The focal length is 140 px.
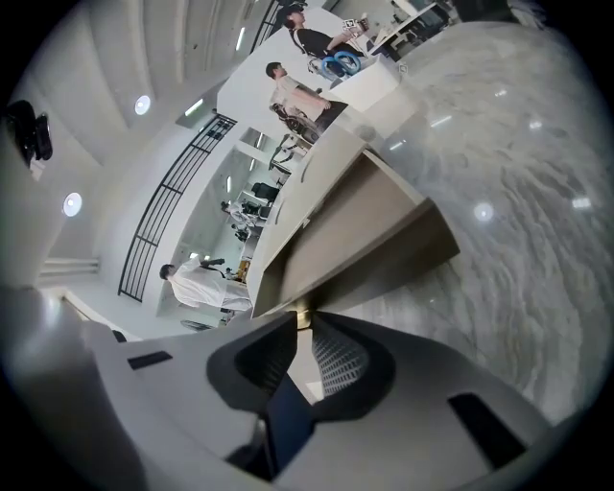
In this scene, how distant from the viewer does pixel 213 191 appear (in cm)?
404.0

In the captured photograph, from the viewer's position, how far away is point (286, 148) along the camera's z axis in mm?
3767

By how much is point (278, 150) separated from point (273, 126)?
1.03 metres

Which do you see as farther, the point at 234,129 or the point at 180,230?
the point at 234,129

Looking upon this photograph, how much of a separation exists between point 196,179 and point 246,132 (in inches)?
91.15

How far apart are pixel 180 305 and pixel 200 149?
16.154 ft

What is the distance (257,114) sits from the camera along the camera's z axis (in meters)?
3.35

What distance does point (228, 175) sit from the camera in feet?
15.70

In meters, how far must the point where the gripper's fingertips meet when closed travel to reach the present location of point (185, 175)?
4.91

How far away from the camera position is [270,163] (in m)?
3.71

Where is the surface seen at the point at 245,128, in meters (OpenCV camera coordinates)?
(-2.078, -3.712, 3.826)

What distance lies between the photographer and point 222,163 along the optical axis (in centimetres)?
352.4

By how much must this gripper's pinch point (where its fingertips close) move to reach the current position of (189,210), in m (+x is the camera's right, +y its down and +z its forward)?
(-2.981, -0.812, 2.895)

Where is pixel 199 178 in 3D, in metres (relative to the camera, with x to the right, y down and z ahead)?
(-2.920, -1.655, 3.156)

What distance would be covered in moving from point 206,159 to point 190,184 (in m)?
0.87

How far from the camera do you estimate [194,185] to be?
309.2 centimetres

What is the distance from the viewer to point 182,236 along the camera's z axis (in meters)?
3.00

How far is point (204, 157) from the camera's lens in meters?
3.40

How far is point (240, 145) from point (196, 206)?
7.625ft

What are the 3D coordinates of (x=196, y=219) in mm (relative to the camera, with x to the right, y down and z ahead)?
(-3241, -623, 3552)

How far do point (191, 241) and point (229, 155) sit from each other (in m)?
2.94
